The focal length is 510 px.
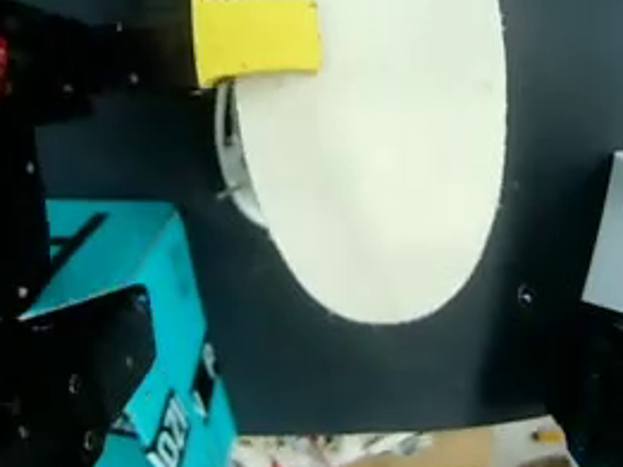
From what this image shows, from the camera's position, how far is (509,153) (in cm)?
36.0

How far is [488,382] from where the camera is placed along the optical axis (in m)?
0.479

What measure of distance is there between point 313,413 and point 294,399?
0.095ft

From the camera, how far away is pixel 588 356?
3.03 inches

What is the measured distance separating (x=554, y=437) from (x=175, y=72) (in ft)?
6.435

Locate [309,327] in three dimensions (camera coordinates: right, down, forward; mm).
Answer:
(-2, 85, 449)

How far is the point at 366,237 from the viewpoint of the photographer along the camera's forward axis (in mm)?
154

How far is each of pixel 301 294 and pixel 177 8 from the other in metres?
0.333

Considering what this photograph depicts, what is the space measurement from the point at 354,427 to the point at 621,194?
13.84 inches

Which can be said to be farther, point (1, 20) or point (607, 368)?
point (1, 20)

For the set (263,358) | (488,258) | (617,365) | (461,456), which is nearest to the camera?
(617,365)

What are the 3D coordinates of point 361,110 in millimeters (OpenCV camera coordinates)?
(15, -36, 146)

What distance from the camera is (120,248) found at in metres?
0.337

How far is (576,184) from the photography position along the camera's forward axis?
0.370 meters

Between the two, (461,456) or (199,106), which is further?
(461,456)

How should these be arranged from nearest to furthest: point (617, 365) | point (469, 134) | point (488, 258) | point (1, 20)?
point (617, 365), point (1, 20), point (469, 134), point (488, 258)

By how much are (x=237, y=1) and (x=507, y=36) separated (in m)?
0.262

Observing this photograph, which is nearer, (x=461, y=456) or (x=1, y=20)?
(x=1, y=20)

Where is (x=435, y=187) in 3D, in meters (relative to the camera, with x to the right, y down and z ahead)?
(0.038, -0.014, 0.150)

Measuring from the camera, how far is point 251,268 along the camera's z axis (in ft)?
1.381

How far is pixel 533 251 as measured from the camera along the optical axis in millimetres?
401

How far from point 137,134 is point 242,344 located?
21.3 centimetres

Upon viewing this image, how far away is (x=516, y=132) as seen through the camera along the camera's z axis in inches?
13.86
